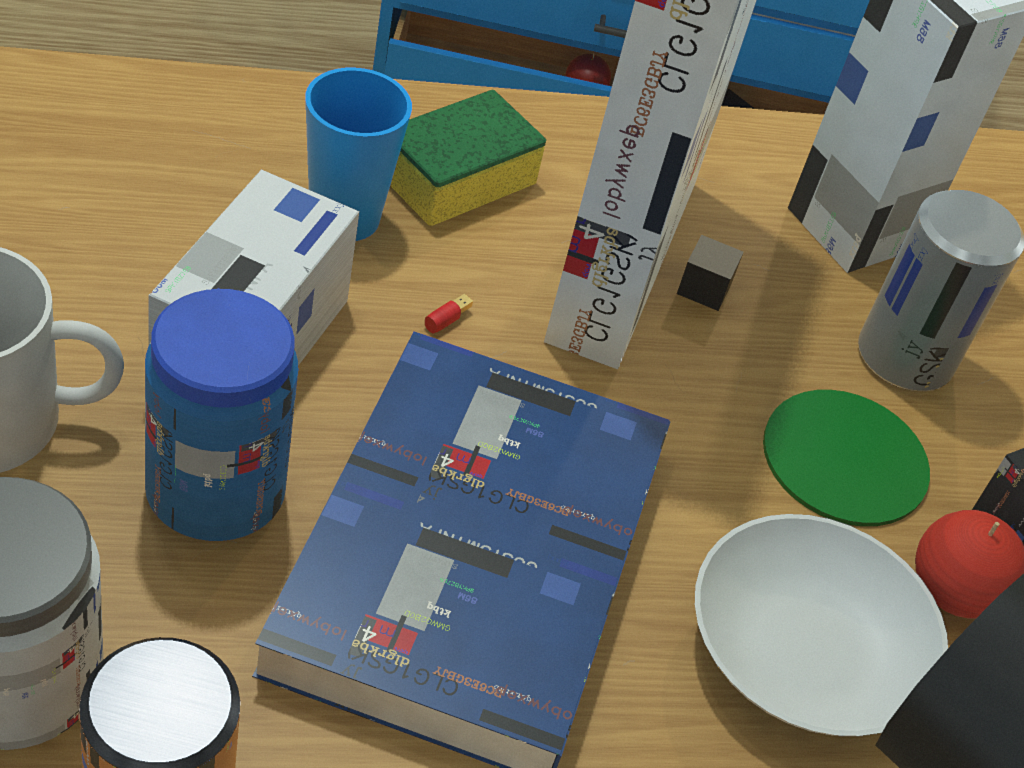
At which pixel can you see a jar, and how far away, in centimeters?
(219, 413), 79.9 centimeters

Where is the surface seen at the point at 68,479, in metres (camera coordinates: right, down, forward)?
(-0.244, 0.053, 0.891)

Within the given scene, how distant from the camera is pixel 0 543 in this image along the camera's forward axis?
0.72m

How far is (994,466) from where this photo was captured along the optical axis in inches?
39.98

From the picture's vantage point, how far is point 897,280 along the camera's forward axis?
1005mm

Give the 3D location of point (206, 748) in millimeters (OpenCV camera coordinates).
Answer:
(-126, 150, 666)

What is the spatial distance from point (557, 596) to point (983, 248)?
33.8 centimetres

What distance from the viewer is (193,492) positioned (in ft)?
2.77

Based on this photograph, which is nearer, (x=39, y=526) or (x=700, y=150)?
(x=39, y=526)

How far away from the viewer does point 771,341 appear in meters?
1.06

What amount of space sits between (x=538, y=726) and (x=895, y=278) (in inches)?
15.17

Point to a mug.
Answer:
(36, 362)

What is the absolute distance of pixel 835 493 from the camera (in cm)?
97.3

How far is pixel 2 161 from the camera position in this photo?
104.7 cm

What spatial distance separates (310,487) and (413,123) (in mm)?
287

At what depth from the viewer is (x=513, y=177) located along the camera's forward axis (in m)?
1.09

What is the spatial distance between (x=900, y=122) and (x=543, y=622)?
41.2cm

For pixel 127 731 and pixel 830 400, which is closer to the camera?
pixel 127 731

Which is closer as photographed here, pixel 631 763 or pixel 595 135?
pixel 631 763
